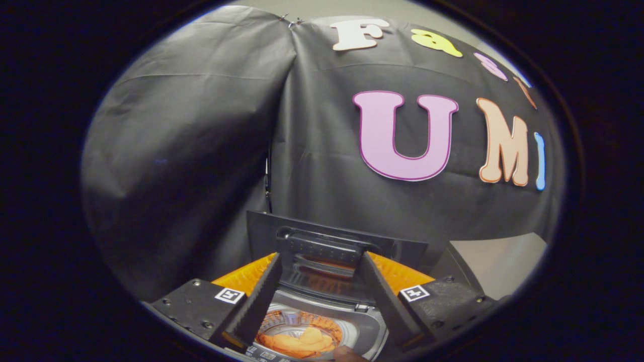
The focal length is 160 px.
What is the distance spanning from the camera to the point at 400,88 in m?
0.353

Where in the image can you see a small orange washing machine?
(402, 275)

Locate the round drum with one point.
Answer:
[282, 319]

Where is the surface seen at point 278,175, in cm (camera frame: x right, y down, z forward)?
(-13.9, -4.2, 46.7)

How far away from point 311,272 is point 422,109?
530 mm

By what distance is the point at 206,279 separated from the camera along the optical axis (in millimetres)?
283

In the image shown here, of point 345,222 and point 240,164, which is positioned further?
point 345,222

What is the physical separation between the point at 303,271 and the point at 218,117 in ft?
1.360

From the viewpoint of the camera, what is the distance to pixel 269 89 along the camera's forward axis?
1.203 ft

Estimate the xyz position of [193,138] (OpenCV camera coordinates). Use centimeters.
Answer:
(-26.1, -11.2, 23.0)

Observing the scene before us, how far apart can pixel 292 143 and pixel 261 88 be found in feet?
0.690

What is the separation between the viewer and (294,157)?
0.465 m

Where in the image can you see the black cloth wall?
[191,151]

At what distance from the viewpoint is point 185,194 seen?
244 millimetres

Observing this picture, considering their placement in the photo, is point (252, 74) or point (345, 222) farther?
point (345, 222)

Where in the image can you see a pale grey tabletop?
[498, 261]

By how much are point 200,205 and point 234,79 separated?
1.172 ft

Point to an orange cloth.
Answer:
(302, 343)

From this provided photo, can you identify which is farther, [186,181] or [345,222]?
[345,222]

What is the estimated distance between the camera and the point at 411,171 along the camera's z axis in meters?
0.405

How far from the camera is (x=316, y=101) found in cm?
44.6

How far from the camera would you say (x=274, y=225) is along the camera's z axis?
287 millimetres
